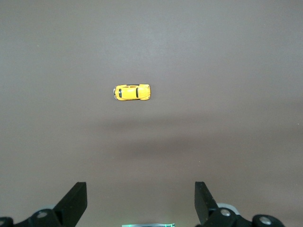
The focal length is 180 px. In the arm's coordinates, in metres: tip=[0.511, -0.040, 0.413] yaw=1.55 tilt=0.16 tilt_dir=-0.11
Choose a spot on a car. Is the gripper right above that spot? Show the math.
Car: at (131, 92)
Spot straight below the gripper: (151, 102)
Offset right in the image ≈ -0.056 m
Offset up in the image ≈ 0.038 m
Image right, in the arm's axes = (cos(yaw), sin(yaw)) = (cos(1.55), sin(1.55)) = (0.021, 1.000)
Image up, in the arm's axes = (-sin(yaw), cos(yaw)) = (-1.000, 0.021)
Move = offset right × image right + offset up × image up = -0.056 × (0.021, 1.000) + 0.038 × (-1.000, 0.021) = (-0.039, -0.055) m
Target = tip + move = (0.511, -0.040) + (-0.039, -0.055) = (0.472, -0.095) m
Distance to move = √((-0.039)² + (-0.055)²) = 0.067 m
Lined up (within 0.02 m)? 0.067 ≥ 0.02, so no
